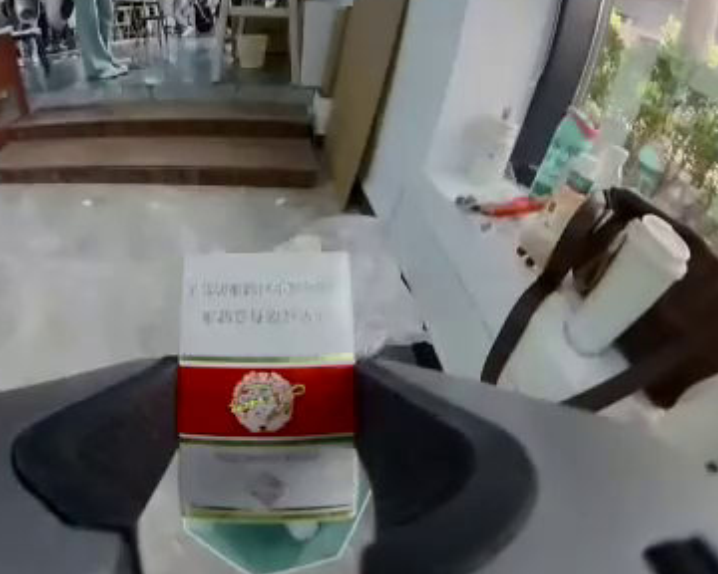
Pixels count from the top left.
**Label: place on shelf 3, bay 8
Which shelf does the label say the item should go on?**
The item should go on shelf 3.

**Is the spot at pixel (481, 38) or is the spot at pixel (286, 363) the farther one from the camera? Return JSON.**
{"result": "spot at pixel (481, 38)"}

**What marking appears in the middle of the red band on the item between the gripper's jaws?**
A round, pale emblem

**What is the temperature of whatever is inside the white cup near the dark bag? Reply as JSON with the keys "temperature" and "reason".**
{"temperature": null, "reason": "can't tell from a photo"}

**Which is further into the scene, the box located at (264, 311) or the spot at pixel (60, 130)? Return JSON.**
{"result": "spot at pixel (60, 130)"}

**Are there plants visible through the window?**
Yes, there are.

